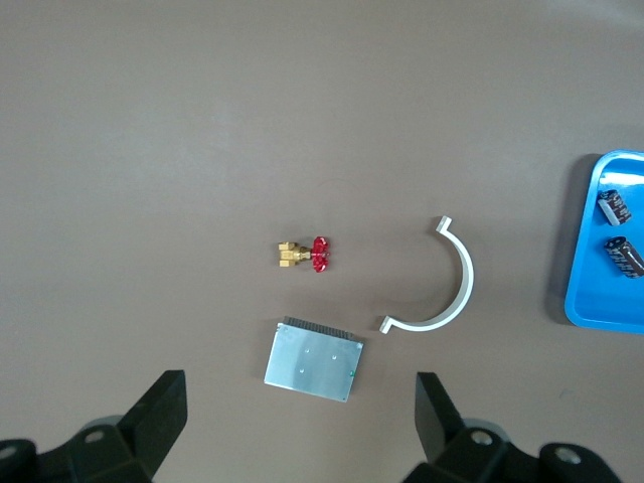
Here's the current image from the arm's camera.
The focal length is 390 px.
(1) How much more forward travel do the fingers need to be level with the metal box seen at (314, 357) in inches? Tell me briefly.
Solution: That'd be 16.0 in.
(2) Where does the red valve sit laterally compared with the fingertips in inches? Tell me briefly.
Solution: It comes to 0.1 in right.
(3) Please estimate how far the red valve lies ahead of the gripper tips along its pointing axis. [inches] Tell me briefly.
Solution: 15.4 in in the pointing direction.
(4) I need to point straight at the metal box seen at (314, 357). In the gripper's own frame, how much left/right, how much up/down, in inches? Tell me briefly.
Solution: Shift 0.3 in left and 5.5 in down.
